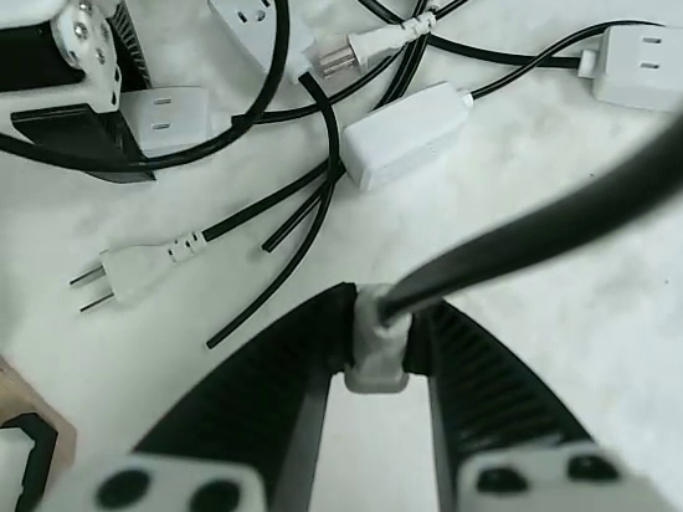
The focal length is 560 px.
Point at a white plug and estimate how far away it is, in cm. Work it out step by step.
Pixel: (371, 352)
Edge pixels: (353, 338), (407, 341)
Span in pixels = sqrt((407 - 353)^2 + (341 - 338)^2) = 54 px
Actual span ≈ 1.2 cm
Distance = focal length * actual span / span in pixels = 560 * 1.2 / 54 = 12.4 cm
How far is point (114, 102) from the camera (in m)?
0.182
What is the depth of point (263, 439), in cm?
8.3
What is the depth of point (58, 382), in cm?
21.5
